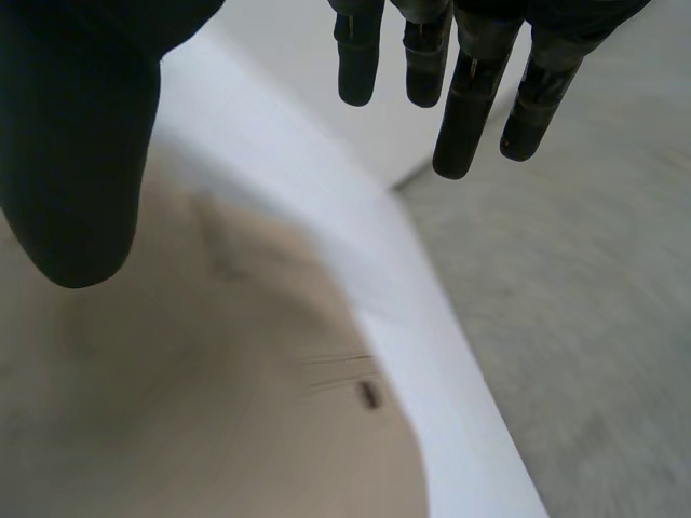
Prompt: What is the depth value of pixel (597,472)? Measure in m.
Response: It's roughly 0.543 m from the lens.

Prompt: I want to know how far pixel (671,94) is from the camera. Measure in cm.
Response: Roughly 66.7 cm.

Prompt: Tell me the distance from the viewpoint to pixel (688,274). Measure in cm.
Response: I'd say 56.2 cm.

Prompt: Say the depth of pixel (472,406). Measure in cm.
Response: That's 57.9 cm.

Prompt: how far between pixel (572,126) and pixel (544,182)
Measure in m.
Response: Approximately 0.116 m.

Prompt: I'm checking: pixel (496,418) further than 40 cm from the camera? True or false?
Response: True.

